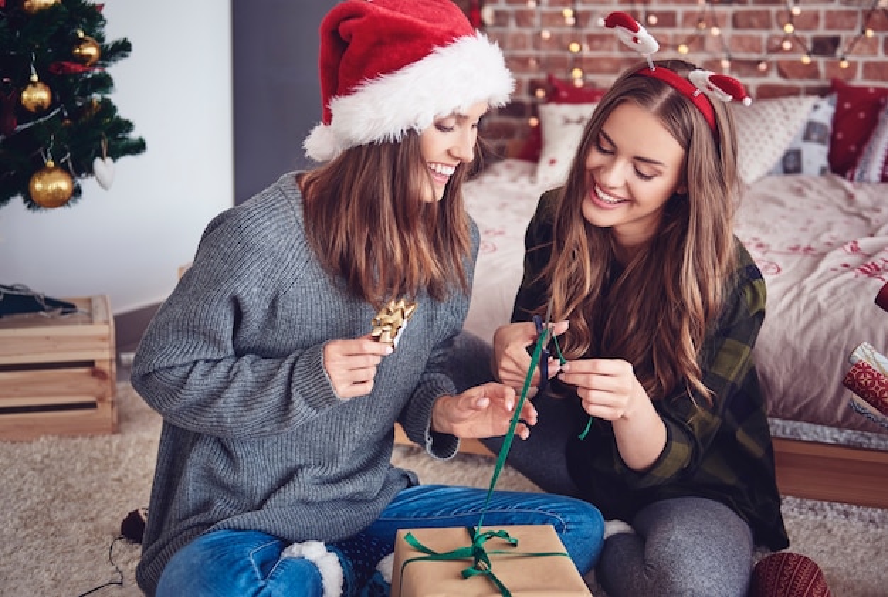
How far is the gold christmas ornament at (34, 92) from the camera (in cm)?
205.7
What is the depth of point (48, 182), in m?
2.129
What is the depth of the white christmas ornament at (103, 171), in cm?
223.1
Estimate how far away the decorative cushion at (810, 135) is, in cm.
340.6
